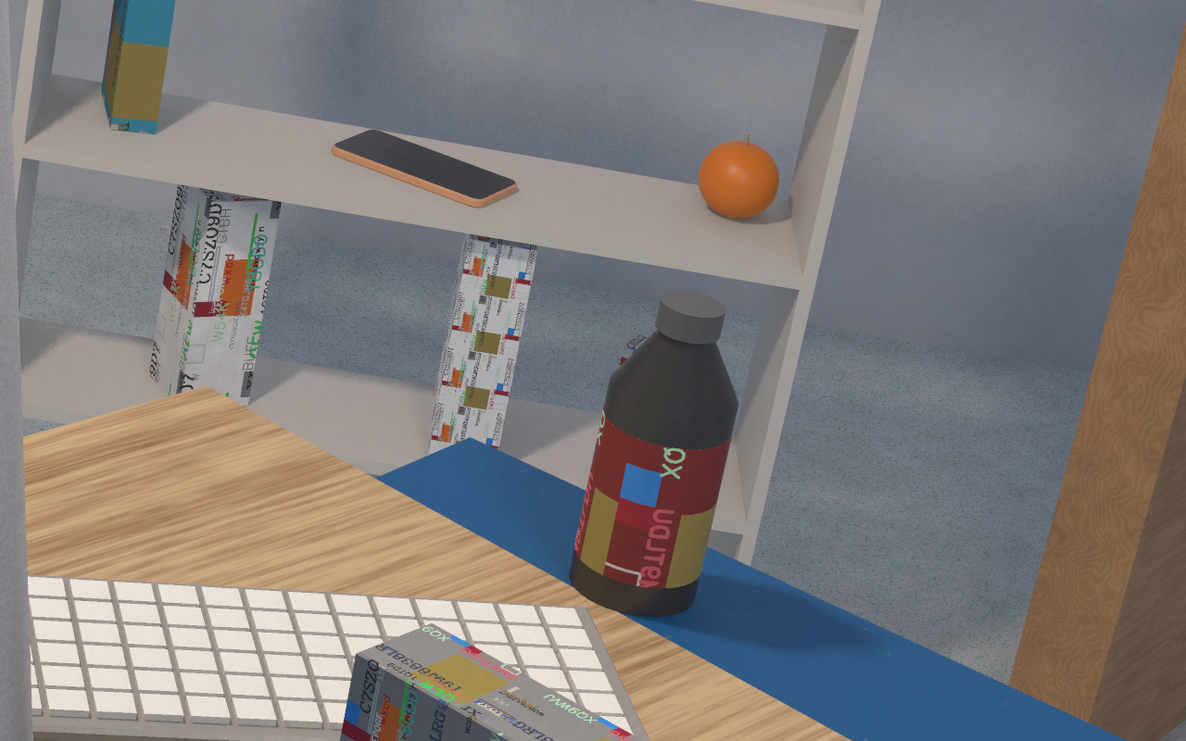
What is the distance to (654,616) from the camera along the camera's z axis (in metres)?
1.606

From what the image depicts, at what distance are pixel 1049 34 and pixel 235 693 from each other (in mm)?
2766

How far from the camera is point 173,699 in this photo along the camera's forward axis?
1.419m

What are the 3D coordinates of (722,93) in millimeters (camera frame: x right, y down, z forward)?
(150, -323, 4086)

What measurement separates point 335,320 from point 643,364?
239.0cm

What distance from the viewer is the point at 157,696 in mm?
1420

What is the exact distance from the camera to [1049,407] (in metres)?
4.109

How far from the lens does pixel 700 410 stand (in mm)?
1568

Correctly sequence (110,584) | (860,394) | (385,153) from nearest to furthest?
(110,584)
(385,153)
(860,394)

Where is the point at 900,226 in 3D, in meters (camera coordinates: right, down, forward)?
(0.364, -0.171, 4.156)

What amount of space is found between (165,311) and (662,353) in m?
1.558

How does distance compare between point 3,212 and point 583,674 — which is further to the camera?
point 583,674

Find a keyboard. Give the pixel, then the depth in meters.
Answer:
(268, 657), 1.467 meters

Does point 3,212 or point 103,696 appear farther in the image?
point 103,696

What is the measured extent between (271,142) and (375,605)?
5.060ft

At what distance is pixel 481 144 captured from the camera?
4.105 meters

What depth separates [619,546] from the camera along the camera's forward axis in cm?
159.3

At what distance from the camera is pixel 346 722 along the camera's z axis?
3.773ft
